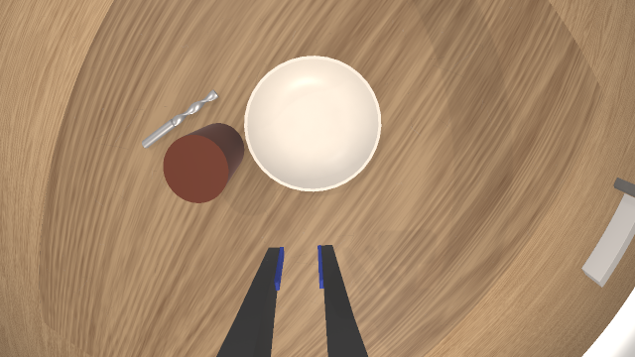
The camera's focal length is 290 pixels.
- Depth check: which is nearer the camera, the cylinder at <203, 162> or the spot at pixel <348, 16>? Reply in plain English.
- The cylinder at <203, 162>, it seems.
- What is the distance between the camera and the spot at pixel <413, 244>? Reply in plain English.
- Its depth is about 0.350m.
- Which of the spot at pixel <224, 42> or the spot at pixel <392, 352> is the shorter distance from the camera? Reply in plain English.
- The spot at pixel <224, 42>.
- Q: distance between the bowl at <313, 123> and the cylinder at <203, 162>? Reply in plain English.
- Just about 0.122m.
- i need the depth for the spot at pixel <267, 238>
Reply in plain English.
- Roughly 0.328m.
